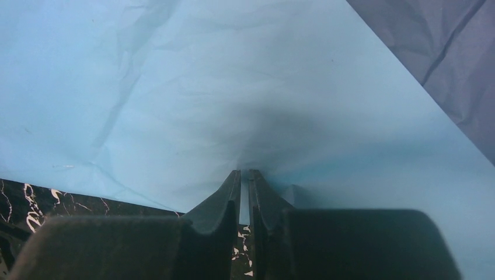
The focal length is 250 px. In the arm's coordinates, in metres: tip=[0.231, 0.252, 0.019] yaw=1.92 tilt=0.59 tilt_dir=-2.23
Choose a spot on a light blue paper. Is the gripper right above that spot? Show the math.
Light blue paper: at (164, 93)
Going straight down, the gripper lands at: (236, 170)
Error right in the picture ≈ -0.041 m
Error up in the picture ≈ 0.045 m
Picture right, in the arm's axes = (cos(yaw), sin(yaw)) = (cos(1.92), sin(1.92)) = (-0.342, 0.940)
Picture up, in the arm's axes = (-sin(yaw), cos(yaw)) = (-0.940, -0.342)
Move = error right * picture right + error up * picture up = -0.041 * (-0.342, 0.940) + 0.045 * (-0.940, -0.342) = (-0.028, -0.054) m
New position = tip + move = (0.231, 0.252) + (-0.028, -0.054) = (0.203, 0.198) m
Distance to move = sqrt((-0.028)^2 + (-0.054)^2) = 0.061 m
Lined up (within 0.02 m)? 0.061 >= 0.02, so no
